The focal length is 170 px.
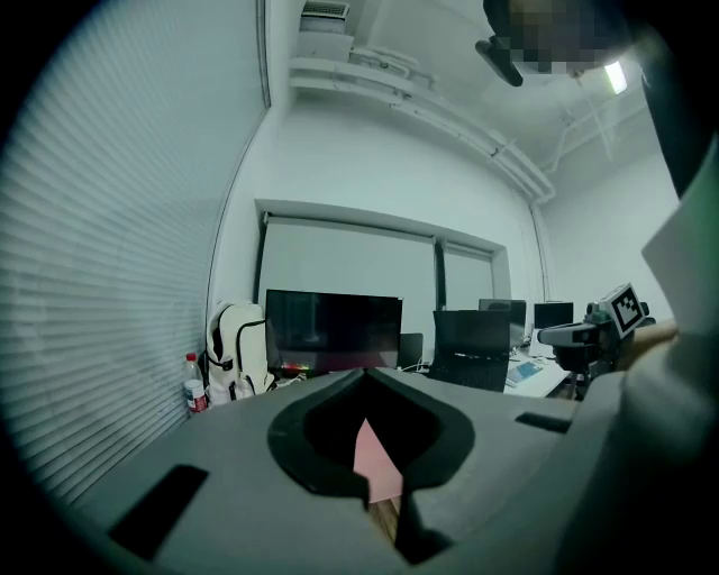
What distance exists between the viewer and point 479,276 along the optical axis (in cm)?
152.4

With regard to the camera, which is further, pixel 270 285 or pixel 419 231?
pixel 419 231

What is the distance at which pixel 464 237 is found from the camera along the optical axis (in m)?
1.35

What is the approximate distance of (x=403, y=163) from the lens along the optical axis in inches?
47.69

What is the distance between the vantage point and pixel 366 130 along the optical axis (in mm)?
1176

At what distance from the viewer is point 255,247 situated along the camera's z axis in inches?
39.71

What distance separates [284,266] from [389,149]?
1270 millimetres

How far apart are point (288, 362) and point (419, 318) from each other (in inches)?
37.43

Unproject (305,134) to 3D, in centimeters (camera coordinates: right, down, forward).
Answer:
(-44.4, -118.5, 102.3)

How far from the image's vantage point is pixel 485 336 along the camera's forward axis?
2.129 ft

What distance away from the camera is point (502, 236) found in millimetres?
1454

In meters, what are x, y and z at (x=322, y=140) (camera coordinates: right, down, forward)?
(-0.300, -1.116, 1.053)

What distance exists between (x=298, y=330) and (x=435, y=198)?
4.531 ft

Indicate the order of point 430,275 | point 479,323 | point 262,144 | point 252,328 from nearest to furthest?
point 252,328 → point 479,323 → point 262,144 → point 430,275

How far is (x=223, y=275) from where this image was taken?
62.9 centimetres

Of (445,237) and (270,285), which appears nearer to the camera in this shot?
(270,285)

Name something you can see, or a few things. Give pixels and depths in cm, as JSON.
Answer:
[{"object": "monitor", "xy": [334, 328], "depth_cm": 72.3}, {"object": "white backpack", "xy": [237, 350], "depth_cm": 47.2}]

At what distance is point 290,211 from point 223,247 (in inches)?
21.66
